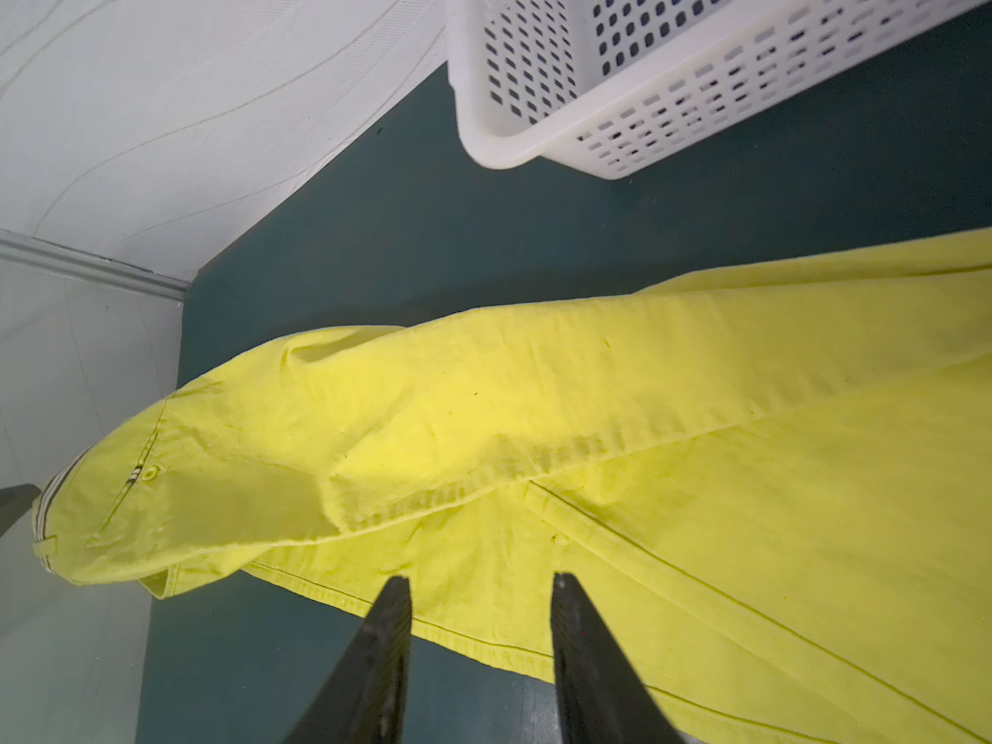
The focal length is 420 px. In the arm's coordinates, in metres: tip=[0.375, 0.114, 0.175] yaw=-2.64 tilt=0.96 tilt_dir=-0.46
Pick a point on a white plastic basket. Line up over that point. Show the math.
White plastic basket: pixel (630, 73)
Going straight down, the gripper lands at: (665, 543)
Error right in the picture ≈ 0.034 m, after correcting for the viewing angle (in raw pixels, the point is left of the landing spot)
Error up in the picture ≈ 0.167 m
Picture right, in the arm's axes = (cos(yaw), sin(yaw)) = (cos(-2.64), sin(-2.64)) = (-0.877, -0.481)
Picture up, in the arm's axes = (-sin(yaw), cos(yaw)) = (0.481, -0.877)
Move = error right × picture right + error up × picture up = 0.034 × (-0.877, -0.481) + 0.167 × (0.481, -0.877) = (0.051, -0.163) m
Target = tip + move = (0.375, 0.114) + (0.051, -0.163) = (0.426, -0.049) m
Length of the move = √(0.051² + (-0.163)²) = 0.171 m
Lined up before the move (within 0.02 m)? 0.171 ≥ 0.02, so no
